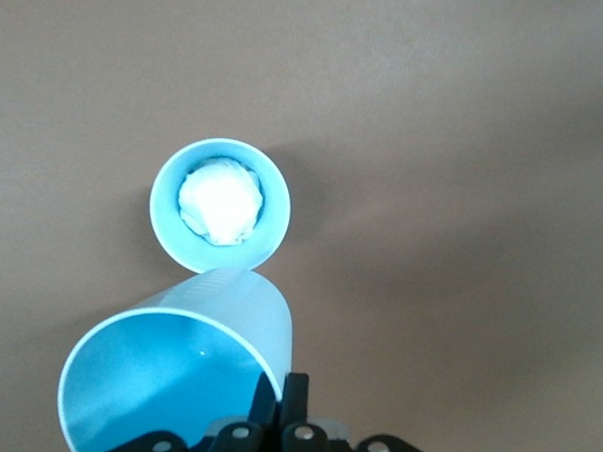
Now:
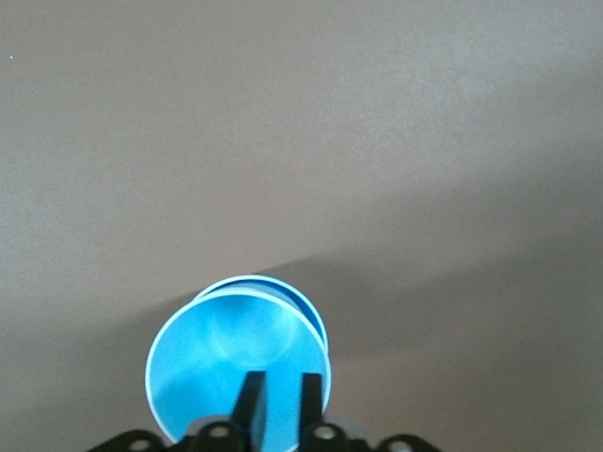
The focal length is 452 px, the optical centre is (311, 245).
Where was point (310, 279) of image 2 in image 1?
hidden
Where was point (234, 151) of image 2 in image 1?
[199, 53]
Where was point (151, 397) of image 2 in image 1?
moved
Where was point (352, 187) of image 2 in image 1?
[311, 89]
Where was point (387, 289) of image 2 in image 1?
[346, 186]
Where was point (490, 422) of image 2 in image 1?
[441, 308]
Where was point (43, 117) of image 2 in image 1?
[10, 16]
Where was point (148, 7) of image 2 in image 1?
out of view
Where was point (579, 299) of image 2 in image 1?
[519, 196]
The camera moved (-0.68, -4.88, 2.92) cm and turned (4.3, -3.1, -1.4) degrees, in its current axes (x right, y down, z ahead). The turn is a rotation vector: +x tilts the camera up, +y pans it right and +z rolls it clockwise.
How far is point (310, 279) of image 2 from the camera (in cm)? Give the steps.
In image 1: hidden, so can't triangulate
Depth by eye ≈ 30.5 cm
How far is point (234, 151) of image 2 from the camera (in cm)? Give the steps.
In image 1: (199, 53)
Lens distortion: small
Without the rotation = (199, 53) rotated by (-4.3, 3.1, 1.4) degrees = (232, 92)
Parallax in y = 92 - 151 = -59 px
Pixels from centre = 92 - 245 = -153 px
Depth = (focal length * move down - pixels from centre * move ahead) / parallax = (452 * (-4.88) - (-153) * 2.92) / (-59) = (-2205.76 - (-446.76)) / (-59) = -1759 / (-59) = 29.8 cm
